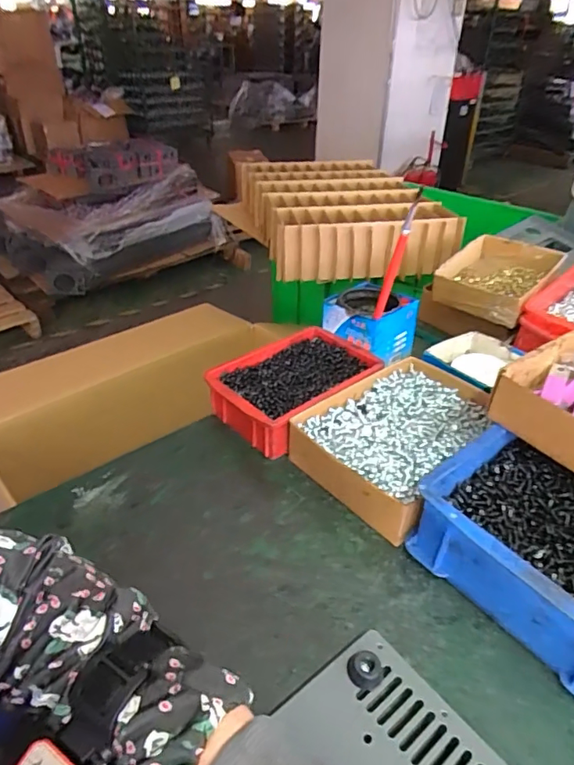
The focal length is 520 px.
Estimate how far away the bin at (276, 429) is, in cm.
64.4
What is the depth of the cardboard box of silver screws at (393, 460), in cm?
58.1
